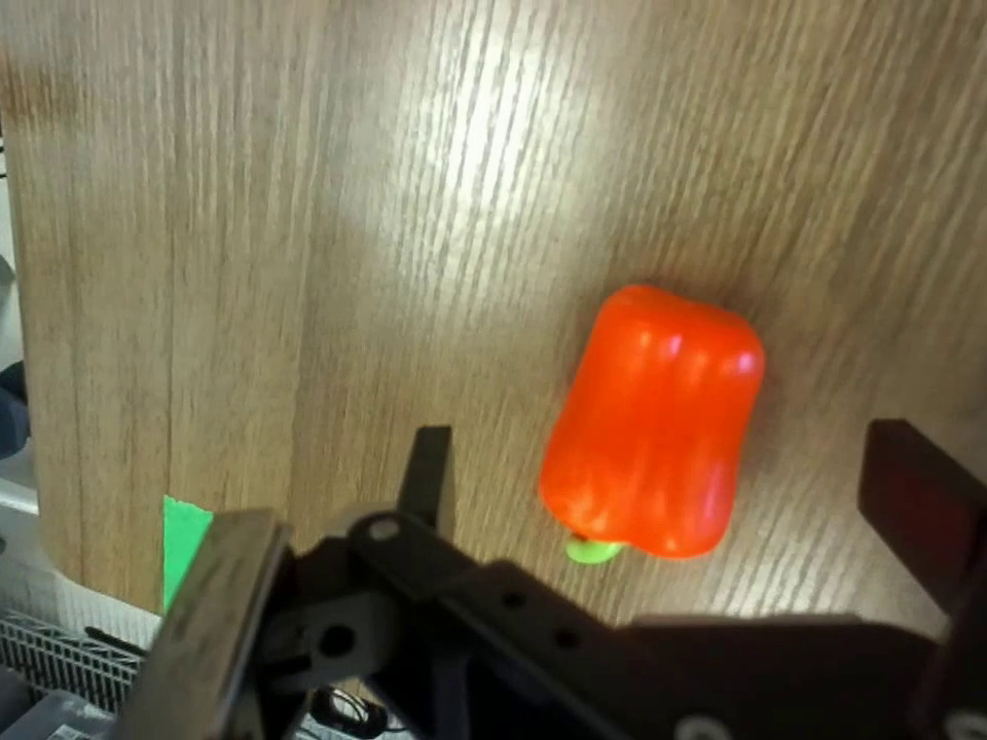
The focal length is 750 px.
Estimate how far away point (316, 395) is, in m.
0.235
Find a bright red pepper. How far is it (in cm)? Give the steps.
Position in the image: (637, 476)
Edge pixels: (624, 542), (681, 298)
Span in pixels = sqrt((681 - 624)^2 + (542 - 298)^2) = 251 px
Actual span ≈ 6.0 cm
Depth = focal length * actual span / span in pixels = 750 * 6.0 / 251 = 17.9 cm
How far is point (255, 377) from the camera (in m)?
0.238
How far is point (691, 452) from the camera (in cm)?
17.4
